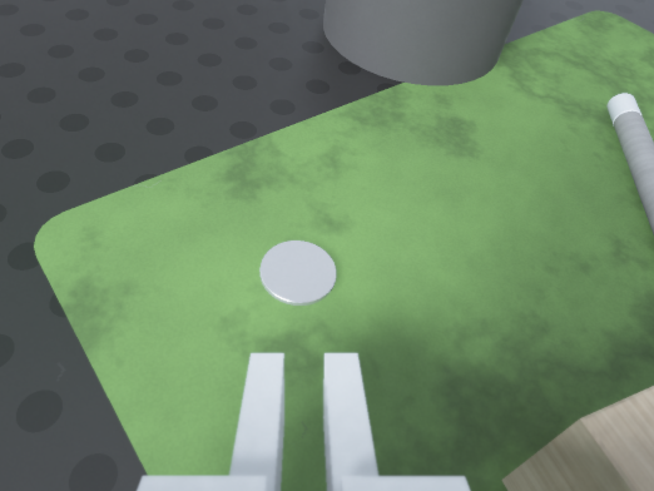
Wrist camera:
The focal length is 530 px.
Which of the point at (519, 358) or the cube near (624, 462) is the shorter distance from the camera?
the cube near (624, 462)
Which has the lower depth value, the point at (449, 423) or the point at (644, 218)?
the point at (449, 423)
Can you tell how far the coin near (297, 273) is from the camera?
166mm
